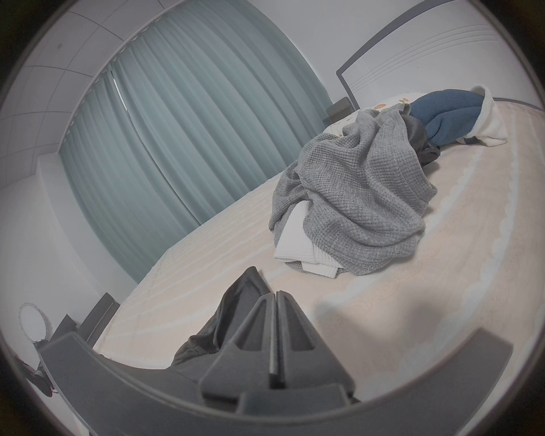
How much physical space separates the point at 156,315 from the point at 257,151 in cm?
125.0

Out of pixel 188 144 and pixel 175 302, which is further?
pixel 188 144

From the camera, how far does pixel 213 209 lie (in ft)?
4.339

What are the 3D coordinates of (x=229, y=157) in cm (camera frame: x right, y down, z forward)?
(-36.9, -52.1, 119.3)

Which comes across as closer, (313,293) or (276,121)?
(313,293)

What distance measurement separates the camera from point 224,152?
3.856 ft

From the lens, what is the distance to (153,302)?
332mm

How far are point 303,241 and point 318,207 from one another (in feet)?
0.135

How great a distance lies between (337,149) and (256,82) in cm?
138.7

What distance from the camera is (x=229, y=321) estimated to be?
13.2 centimetres

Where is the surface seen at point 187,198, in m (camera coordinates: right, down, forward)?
(-0.800, -0.189, 1.274)

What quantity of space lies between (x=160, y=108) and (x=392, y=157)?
5.587 ft

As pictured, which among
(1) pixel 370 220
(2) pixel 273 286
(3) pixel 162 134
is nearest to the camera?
(1) pixel 370 220

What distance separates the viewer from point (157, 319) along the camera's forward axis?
0.781 feet

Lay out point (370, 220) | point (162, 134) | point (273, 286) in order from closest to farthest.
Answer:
point (370, 220) < point (273, 286) < point (162, 134)

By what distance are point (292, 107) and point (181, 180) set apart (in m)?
1.218

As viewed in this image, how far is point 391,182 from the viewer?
0.343 feet

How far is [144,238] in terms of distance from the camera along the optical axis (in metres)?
1.394

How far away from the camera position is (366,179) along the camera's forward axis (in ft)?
0.398

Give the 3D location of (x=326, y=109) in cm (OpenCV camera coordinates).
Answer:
(52.2, -103.8, 117.0)

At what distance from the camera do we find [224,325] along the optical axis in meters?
0.128

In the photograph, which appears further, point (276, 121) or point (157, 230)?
point (157, 230)

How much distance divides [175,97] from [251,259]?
157.1cm
